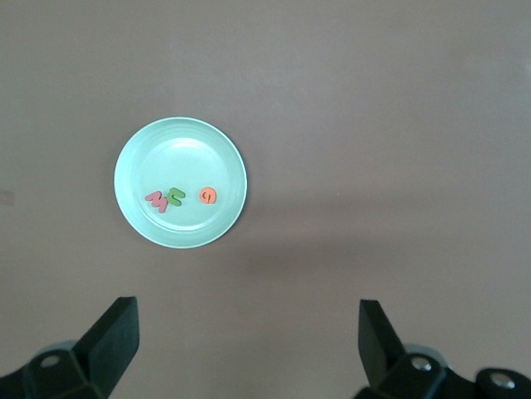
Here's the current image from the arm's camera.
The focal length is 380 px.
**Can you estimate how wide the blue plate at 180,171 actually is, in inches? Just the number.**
7.8

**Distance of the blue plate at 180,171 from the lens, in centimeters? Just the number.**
58.1

